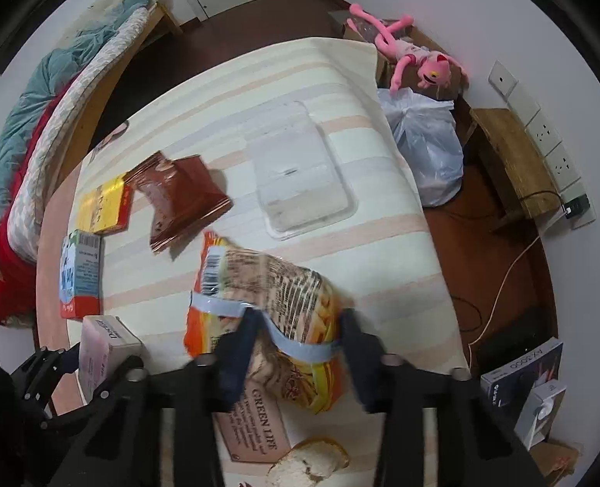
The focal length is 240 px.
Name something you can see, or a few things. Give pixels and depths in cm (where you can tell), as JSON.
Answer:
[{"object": "brown card", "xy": [257, 424], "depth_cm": 12.1}, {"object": "clear tray", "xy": [300, 168]}, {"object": "orange snack bag", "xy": [261, 285], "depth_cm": 11.2}, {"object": "white plastic bag", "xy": [428, 145], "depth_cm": 50.9}]

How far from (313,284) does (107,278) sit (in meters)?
0.204

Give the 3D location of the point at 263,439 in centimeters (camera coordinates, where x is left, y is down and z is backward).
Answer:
(2.4, 12.9, -11.8)

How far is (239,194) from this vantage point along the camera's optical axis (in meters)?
0.162

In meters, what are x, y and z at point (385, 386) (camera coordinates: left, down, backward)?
(-0.028, 0.046, -0.064)

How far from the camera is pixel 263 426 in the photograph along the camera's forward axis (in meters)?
0.120

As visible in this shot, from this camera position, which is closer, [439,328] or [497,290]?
[439,328]

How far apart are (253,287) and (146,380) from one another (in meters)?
0.066

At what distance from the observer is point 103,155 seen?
0.756 feet

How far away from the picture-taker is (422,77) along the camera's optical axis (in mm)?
453

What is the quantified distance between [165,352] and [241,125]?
0.189 metres

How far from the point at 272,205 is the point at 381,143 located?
94mm

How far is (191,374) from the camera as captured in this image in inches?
2.53

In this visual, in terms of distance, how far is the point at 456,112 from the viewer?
54.4 cm

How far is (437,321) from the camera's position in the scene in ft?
0.386

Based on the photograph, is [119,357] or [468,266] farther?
[468,266]

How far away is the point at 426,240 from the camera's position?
13.3 cm

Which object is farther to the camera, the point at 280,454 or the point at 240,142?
the point at 240,142
